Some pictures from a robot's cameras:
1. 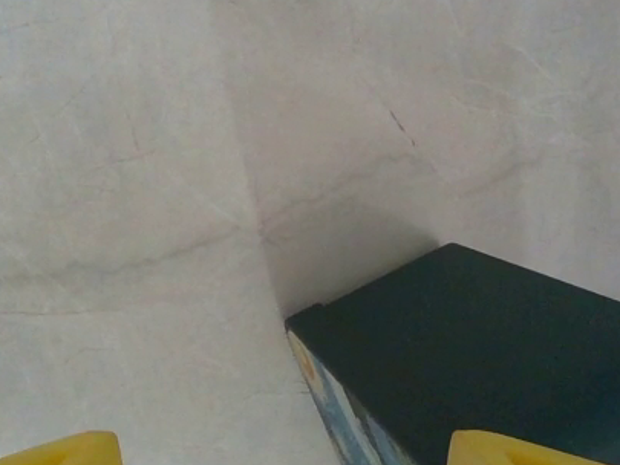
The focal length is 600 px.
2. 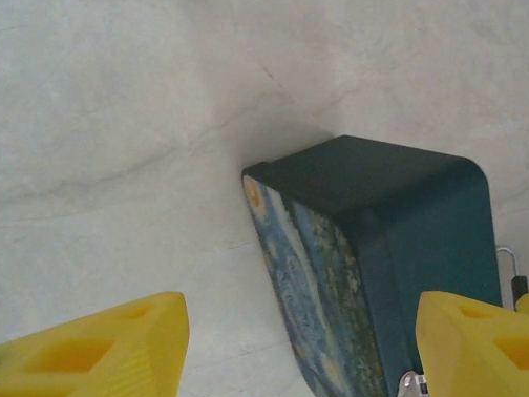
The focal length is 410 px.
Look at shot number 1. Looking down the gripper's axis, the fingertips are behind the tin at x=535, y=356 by 58 mm.
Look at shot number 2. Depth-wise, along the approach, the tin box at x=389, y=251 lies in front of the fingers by 61 mm.
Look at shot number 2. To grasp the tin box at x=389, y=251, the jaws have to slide right.
